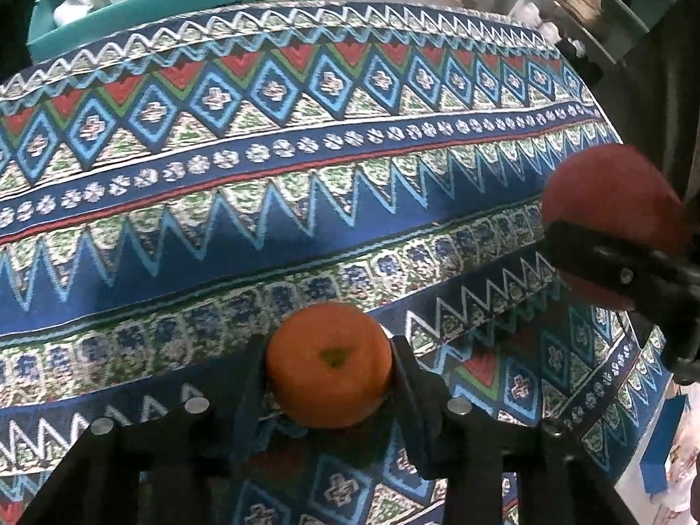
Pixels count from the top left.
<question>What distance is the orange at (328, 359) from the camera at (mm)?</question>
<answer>Looks like 97 mm.</answer>
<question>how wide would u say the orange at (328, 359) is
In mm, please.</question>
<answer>Close to 41 mm.</answer>
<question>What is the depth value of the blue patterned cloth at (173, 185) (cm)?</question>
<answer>Roughly 14.6 cm from the viewpoint.</answer>
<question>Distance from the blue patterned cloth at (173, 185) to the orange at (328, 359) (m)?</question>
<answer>Looks like 0.111 m.</answer>
